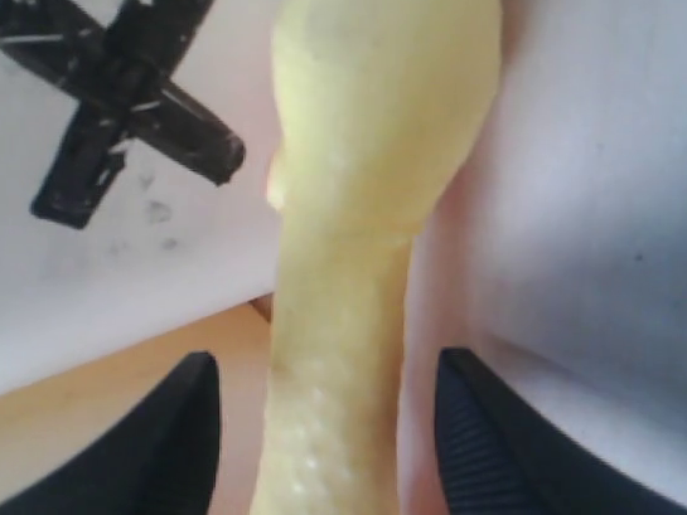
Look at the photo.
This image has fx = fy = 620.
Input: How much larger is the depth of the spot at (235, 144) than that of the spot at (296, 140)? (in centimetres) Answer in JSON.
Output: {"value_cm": 3.9}
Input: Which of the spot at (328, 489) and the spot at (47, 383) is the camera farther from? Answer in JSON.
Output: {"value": "spot at (47, 383)"}
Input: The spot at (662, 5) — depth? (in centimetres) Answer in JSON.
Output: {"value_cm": 8.4}
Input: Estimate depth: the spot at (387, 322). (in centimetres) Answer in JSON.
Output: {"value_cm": 10.6}
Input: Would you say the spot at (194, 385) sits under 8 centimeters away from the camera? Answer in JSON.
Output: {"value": false}
